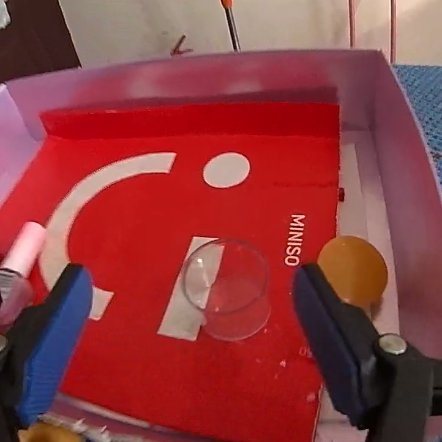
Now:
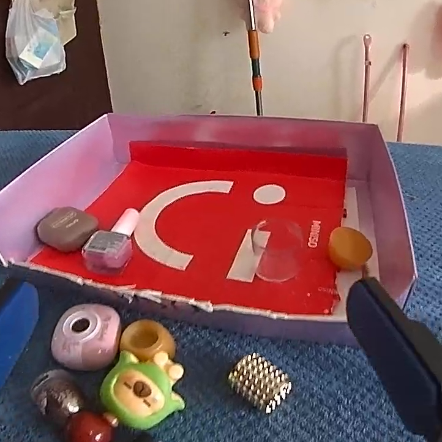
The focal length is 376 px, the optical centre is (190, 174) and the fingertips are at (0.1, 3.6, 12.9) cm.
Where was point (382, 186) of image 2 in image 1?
[394, 140]
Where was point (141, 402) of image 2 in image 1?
out of view
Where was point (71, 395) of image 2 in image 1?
out of view
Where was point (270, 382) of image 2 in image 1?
out of view
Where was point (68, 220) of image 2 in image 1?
out of view
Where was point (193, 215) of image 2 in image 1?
[119, 217]
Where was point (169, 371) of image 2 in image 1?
out of view
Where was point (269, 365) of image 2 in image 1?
out of view
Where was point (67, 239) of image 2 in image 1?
out of view
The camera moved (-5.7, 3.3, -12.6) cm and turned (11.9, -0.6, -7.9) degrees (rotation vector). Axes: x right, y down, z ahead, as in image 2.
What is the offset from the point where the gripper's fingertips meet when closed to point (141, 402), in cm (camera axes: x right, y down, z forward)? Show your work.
Match in image 1: out of view, so can't triangulate
Depth by eye ~ 17.1 cm
Right of the camera ~ -2.6 cm
Down from the camera ~ 12.0 cm
From the fingertips = (right, down, depth) - fingertips = (-2.6, 12.0, 17.1) - (0.1, 3.6, 12.9) = (-2.7, 8.4, 4.2) cm
If I closed now, would that point be between the fingertips? no
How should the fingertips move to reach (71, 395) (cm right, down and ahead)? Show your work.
Match in image 1: out of view, so can't triangulate
Depth by eye ~ 18.1 cm
Right of the camera ~ -6.9 cm
Down from the camera ~ 12.7 cm
From the fingertips = (right, down, depth) - fingertips = (-6.9, 12.7, 18.1) - (0.1, 3.6, 12.9) = (-7.0, 9.1, 5.2) cm
If I closed now, would that point be between the fingertips? no
